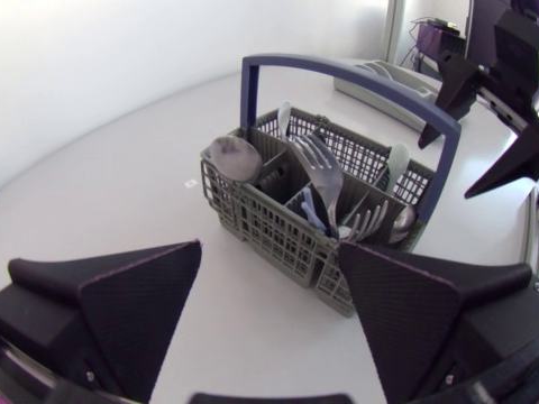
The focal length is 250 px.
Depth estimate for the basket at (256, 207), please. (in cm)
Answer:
24.3 centimetres
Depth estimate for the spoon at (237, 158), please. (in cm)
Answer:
23.3 centimetres
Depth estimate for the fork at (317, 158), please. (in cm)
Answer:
21.3 centimetres
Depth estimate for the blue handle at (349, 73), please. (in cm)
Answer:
17.0 centimetres
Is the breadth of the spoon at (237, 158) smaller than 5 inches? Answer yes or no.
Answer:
yes
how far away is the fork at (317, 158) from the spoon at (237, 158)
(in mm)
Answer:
73 millimetres
